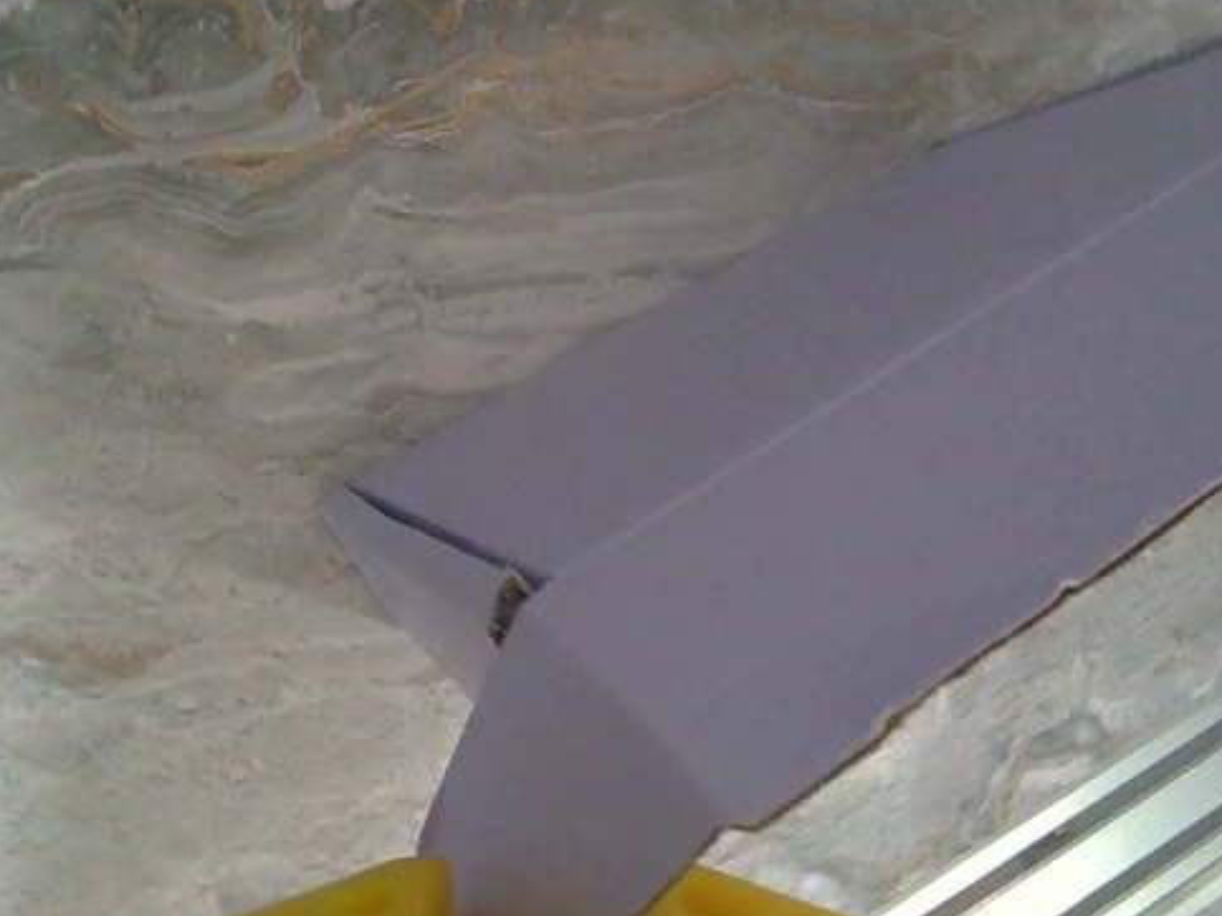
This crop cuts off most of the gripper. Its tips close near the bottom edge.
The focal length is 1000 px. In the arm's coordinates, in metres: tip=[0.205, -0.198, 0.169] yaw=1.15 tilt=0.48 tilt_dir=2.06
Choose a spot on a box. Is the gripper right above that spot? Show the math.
Box: pixel (886, 512)
Where the gripper would land: (532, 911)
Error right in the picture ≈ 0.032 m
Error up in the picture ≈ 0.036 m
Picture right, in the arm's axes = (cos(yaw), sin(yaw)) = (cos(1.15), sin(1.15)) = (0.408, 0.913)
Picture up, in the arm's axes = (-sin(yaw), cos(yaw)) = (-0.913, 0.408)
Move = error right · picture right + error up · picture up = 0.032 · (0.408, 0.913) + 0.036 · (-0.913, 0.408) = (-0.020, 0.044) m
Target = tip + move = (0.205, -0.198) + (-0.020, 0.044) = (0.185, -0.154) m
Distance to move = √((-0.020)² + 0.044²) = 0.048 m
Lined up (within 0.02 m)? 0.048 ≥ 0.02, so no
